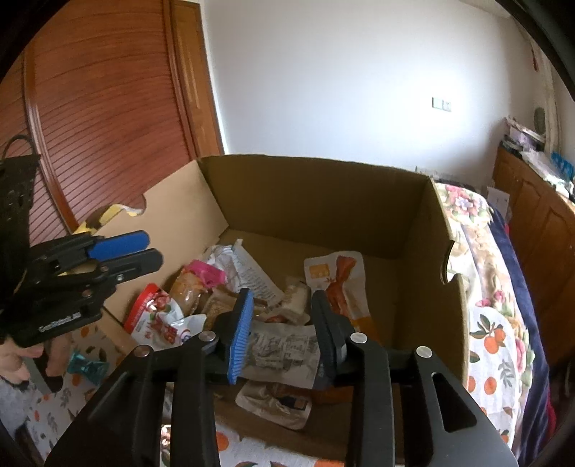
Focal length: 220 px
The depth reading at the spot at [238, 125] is 187 centimetres.
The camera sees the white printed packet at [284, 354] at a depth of 16 centimetres.
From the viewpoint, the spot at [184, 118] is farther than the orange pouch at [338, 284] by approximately 65 centimetres.
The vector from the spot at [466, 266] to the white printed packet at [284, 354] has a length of 70 centimetres.
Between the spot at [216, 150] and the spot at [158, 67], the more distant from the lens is the spot at [216, 150].
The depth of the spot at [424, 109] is 120 centimetres.
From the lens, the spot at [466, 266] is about 53 centimetres away.
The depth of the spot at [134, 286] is 21 centimetres.
